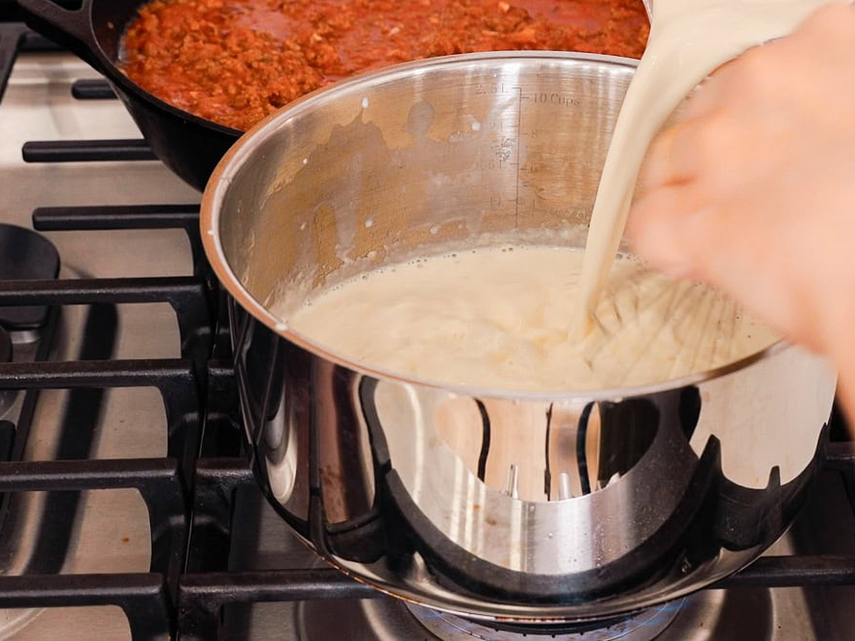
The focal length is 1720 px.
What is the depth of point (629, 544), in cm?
56.6
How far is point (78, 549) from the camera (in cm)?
67.3
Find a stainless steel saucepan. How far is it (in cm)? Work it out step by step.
Position in the image: (484, 445)
Edges: (271, 117), (682, 593)
Apparent span = √((682 − 271)² + (593 − 117)²) = 629 px
Real span ≈ 21.0 cm
Depth = focal length × real span / apparent span = 1720 × 21.0 / 629 = 57.4 cm
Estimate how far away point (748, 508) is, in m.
0.580
